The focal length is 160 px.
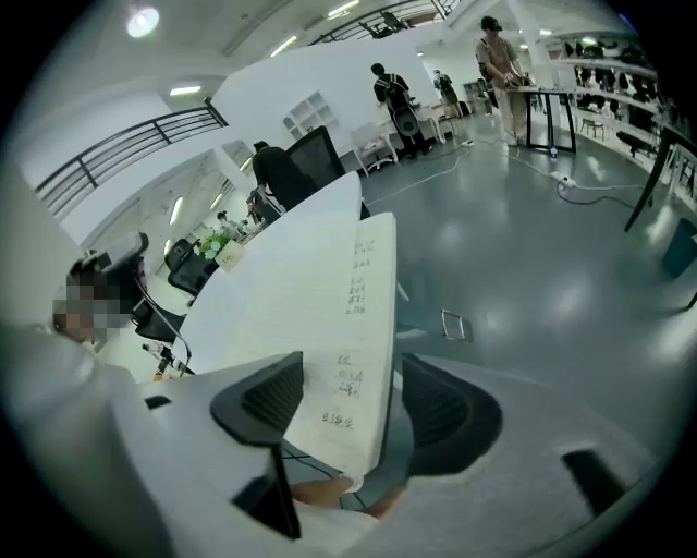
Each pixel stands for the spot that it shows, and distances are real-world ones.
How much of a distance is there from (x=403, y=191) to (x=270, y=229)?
68.81 inches

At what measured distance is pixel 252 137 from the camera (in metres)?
2.707

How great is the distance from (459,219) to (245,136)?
4500mm

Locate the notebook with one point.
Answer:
[316, 295]

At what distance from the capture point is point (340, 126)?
2.502 metres

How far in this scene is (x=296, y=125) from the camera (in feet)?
8.178

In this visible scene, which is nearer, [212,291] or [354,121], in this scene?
[212,291]

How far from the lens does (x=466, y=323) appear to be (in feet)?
2.303

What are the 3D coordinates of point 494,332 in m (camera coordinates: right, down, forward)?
(0.683, 0.282, 0.596)

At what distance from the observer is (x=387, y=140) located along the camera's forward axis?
7.940 feet

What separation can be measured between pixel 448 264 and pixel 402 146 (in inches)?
116.56

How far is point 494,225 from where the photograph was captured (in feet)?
2.976

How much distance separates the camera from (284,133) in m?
2.629

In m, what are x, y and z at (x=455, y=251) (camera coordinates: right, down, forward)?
(0.708, -0.149, 0.980)

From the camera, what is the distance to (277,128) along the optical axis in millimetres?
2544

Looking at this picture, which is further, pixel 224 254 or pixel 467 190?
pixel 467 190

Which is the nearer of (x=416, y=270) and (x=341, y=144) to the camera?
(x=416, y=270)

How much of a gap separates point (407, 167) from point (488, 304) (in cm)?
239.1
